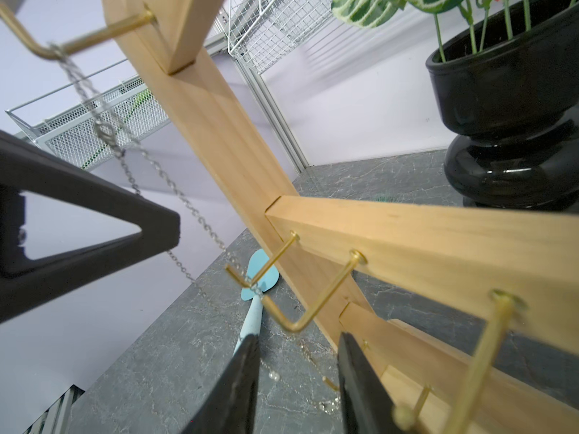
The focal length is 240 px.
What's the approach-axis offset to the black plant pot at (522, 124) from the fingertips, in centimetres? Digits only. 10.3
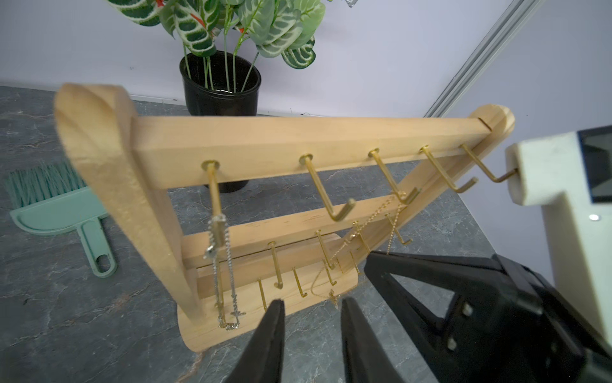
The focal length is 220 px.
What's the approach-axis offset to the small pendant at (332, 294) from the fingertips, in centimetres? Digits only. 15.3
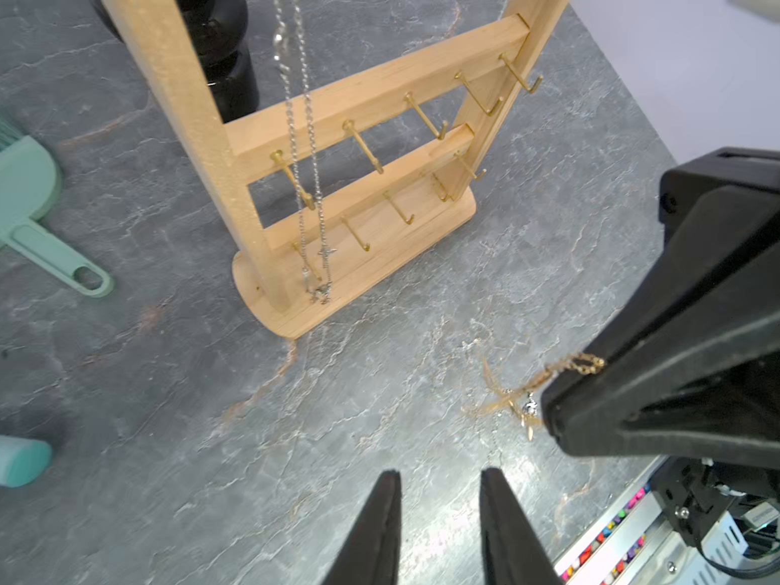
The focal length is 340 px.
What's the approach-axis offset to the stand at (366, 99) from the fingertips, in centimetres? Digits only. 13.4
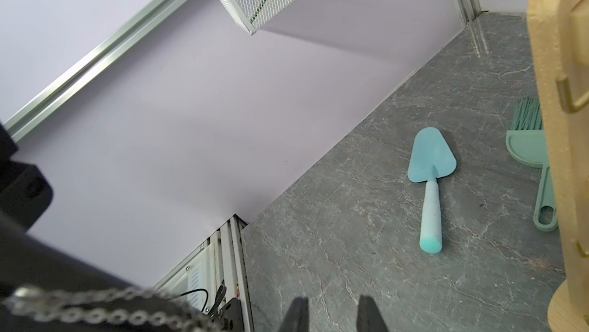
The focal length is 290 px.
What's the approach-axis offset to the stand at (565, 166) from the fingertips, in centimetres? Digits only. 6.3
